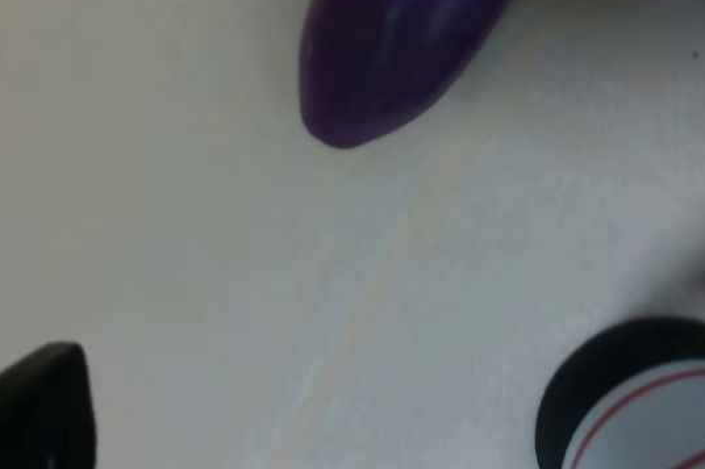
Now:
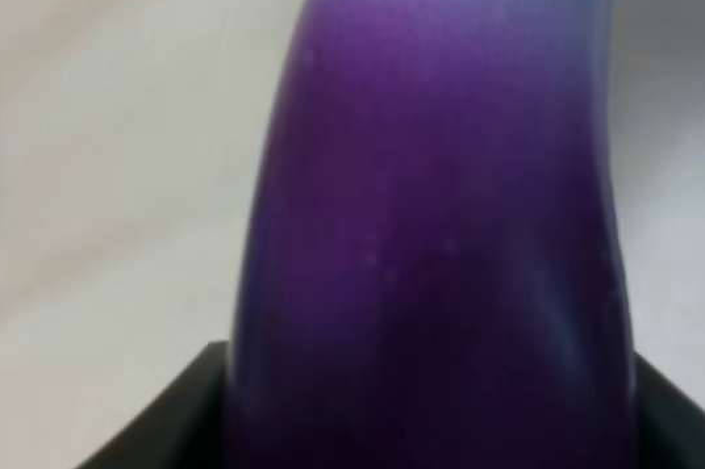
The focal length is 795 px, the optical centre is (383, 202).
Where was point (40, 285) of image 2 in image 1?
out of view
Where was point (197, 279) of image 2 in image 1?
out of view
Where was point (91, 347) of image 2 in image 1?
out of view
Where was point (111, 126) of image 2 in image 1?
out of view
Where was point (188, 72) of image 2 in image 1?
out of view
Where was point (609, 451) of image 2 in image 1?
on the gripper
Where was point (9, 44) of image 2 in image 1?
out of view
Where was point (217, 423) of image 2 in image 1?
on the gripper
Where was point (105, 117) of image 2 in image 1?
out of view
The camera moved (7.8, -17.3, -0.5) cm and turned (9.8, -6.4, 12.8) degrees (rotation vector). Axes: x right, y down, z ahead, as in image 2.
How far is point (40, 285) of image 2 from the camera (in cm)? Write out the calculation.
Match in image 1: out of view, so can't triangulate
Depth ≈ 25.7 cm
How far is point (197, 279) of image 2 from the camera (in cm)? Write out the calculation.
Match in image 1: out of view, so can't triangulate
Depth ≈ 25.7 cm
